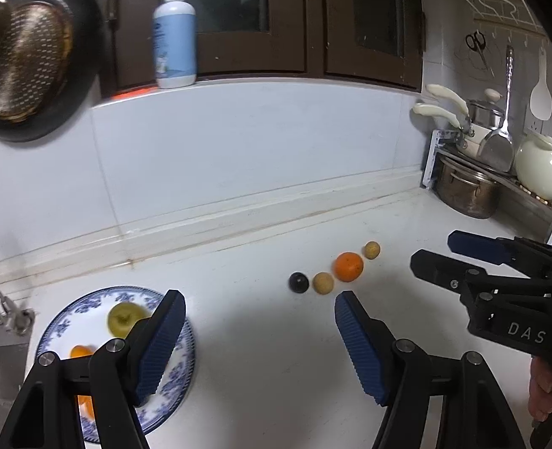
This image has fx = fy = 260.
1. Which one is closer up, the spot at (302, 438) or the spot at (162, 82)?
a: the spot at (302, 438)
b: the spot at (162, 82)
a
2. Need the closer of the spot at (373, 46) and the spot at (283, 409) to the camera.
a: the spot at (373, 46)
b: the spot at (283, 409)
b
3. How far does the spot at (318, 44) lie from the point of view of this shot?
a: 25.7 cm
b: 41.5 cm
b
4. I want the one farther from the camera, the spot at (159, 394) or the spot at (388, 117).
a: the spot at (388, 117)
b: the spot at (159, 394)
a
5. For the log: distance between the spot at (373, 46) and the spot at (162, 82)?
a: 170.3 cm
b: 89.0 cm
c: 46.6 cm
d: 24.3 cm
c
